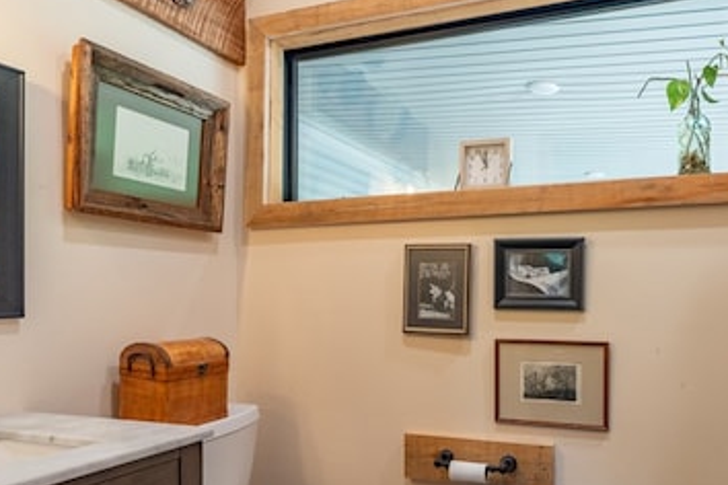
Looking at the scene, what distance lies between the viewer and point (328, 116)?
7.47ft

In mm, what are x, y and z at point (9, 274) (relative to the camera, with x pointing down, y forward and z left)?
(79, 1486, 773)

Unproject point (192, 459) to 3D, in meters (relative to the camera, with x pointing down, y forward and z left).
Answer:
(0.41, 1.19, 0.32)

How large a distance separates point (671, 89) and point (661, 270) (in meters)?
0.48

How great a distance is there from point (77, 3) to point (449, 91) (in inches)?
41.1

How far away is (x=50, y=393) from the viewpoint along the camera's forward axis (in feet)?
5.14

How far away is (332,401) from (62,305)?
2.68 feet

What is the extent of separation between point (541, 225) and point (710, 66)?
1.96ft

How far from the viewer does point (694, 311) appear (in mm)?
1536

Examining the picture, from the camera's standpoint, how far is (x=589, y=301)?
1666 millimetres

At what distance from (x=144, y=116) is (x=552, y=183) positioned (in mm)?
1141

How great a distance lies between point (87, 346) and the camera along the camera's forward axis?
167 cm

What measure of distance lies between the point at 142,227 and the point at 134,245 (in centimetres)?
6

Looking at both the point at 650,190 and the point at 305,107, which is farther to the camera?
the point at 305,107

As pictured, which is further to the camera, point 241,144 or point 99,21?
point 241,144

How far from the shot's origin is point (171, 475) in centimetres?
114

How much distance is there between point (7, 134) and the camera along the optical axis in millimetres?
1514

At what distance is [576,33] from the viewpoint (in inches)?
74.1

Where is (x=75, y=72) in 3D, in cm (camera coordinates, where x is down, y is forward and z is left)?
(-40, 167, 69)

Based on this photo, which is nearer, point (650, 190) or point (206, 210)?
point (650, 190)

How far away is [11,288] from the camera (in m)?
1.49
